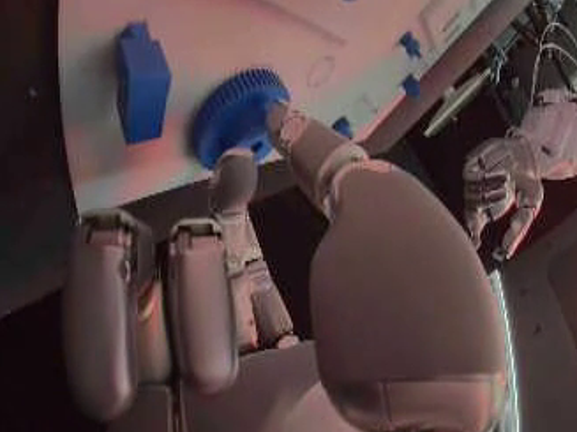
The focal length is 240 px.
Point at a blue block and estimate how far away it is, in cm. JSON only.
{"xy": [143, 78], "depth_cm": 5.1}
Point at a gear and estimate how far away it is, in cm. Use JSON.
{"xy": [242, 110], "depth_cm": 11.1}
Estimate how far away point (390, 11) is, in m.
0.136
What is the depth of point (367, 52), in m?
0.166
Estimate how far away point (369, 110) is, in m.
0.284
